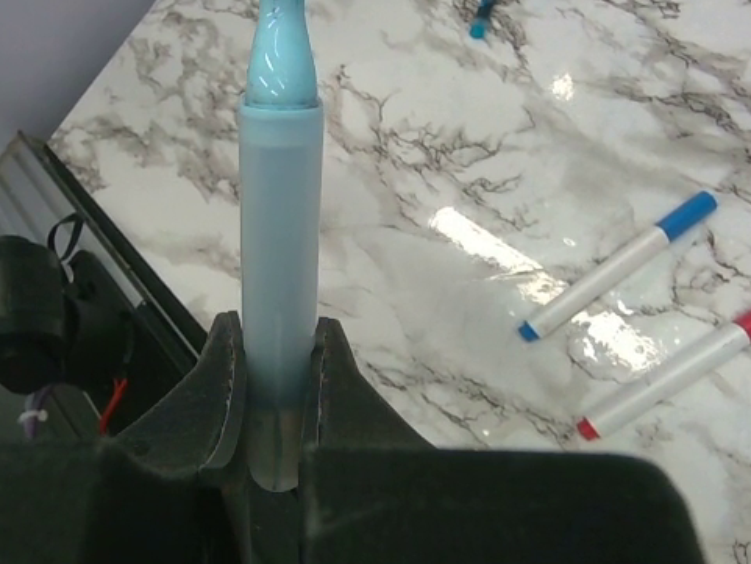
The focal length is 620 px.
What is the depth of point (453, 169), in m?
0.403
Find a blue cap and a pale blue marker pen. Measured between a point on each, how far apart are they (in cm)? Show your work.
Blue cap: at (695, 210), depth: about 32.3 cm
Pale blue marker pen: at (280, 108), depth: about 9.5 cm
Difference in the image plane: about 20.8 cm
Depth difference = 32.3 - 9.5 = 22.8 cm
Total distance = sqrt(difference in the image plane^2 + depth difference^2) = sqrt(20.8^2 + 22.8^2) = 30.9 cm
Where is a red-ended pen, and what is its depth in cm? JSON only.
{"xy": [629, 402], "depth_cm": 31.1}
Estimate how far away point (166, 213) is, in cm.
51.1
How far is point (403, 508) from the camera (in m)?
0.033
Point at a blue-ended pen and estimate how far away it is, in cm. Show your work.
Position in the image: (650, 242)
Edge pixels: (524, 337), (712, 197)
Size in the image = sqrt((712 - 524)^2 + (337 - 197)^2) = 234 px
Physical size: about 12.2 cm
Depth = focal length * physical size / size in the image = 620 * 12.2 / 234 = 32.3 cm
